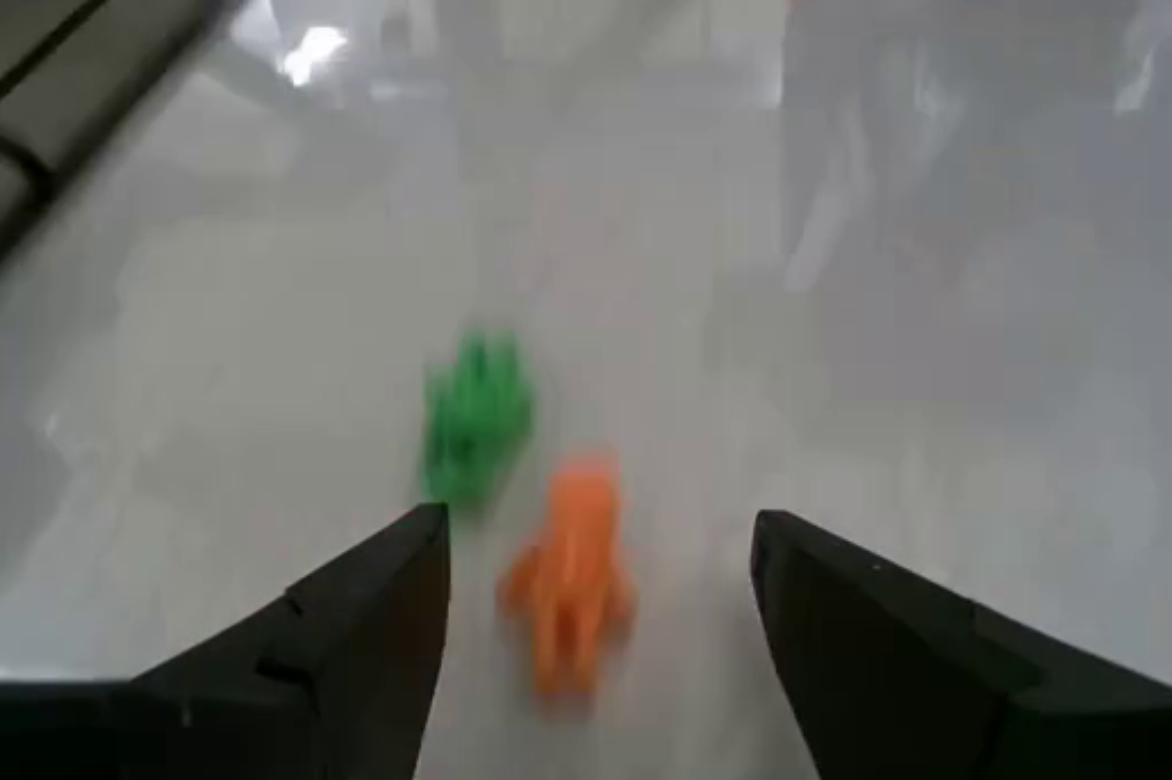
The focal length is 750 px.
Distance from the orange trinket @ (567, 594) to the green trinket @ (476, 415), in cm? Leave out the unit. 3.9
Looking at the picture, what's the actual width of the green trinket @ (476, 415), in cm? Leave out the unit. 2.1
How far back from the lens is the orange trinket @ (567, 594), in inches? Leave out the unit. 4.7
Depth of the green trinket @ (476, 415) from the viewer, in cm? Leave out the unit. 14.1
